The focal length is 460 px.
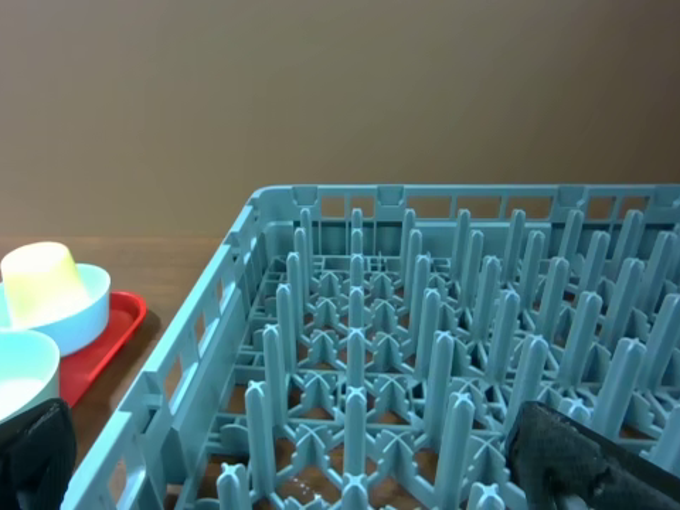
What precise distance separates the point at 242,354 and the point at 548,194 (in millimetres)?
341

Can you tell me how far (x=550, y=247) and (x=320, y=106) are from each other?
0.969 ft

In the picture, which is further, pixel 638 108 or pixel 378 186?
pixel 638 108

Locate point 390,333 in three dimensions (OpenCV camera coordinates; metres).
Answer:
(0.043, 0.068, 0.406)

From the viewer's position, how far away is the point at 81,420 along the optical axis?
32.3 cm

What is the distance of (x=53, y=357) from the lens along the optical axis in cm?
31.9

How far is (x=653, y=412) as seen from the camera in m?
0.336

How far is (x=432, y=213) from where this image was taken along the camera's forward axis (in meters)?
0.519

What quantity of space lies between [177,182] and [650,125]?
57.0 centimetres

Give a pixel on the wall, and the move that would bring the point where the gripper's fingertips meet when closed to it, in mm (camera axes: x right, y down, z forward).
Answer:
[269, 101], offset (-75, -219, 450)

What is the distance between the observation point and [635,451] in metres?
0.311

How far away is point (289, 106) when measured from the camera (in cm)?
54.7

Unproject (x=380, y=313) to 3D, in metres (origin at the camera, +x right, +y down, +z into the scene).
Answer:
(0.034, 0.052, 0.412)

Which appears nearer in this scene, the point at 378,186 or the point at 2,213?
the point at 378,186

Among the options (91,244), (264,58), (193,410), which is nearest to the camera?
(193,410)

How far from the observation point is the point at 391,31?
1.680 feet

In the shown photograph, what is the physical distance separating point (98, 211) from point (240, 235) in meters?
0.347

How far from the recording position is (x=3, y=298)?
15.32 inches
